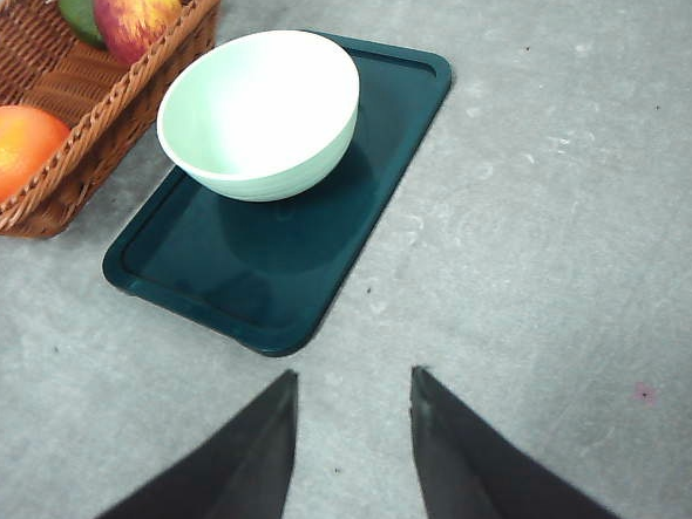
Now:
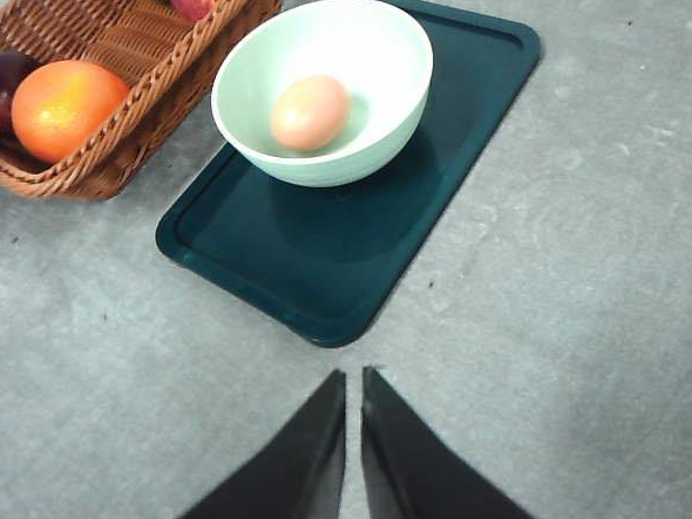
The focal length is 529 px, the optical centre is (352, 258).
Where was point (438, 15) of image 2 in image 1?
[361, 50]
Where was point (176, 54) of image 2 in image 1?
[114, 94]
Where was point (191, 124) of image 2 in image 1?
[133, 160]
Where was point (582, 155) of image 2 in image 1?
[494, 165]
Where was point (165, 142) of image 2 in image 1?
[108, 178]
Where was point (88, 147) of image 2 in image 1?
[32, 185]
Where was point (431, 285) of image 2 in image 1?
[368, 290]
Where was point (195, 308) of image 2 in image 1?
[146, 333]
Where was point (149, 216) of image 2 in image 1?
[95, 249]
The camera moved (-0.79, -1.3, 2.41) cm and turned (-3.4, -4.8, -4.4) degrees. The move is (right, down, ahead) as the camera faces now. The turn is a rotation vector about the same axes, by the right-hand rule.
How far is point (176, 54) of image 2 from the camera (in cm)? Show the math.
In image 1: (114, 94)
Lens distortion: small
With the camera's turn undone = (114, 94) rotated by (3.4, 4.8, 4.4) degrees = (175, 49)
Shift in y = 49 - 54 = -5 px, too small to triangulate
Depth: about 35.0 cm
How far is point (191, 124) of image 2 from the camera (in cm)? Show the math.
In image 1: (133, 160)
Lens distortion: small
With the camera's turn undone = (133, 160) rotated by (3.4, 4.8, 4.4) degrees = (190, 116)
Shift in y = 116 - 124 = -8 px, too small to triangulate
Depth: about 40.4 cm
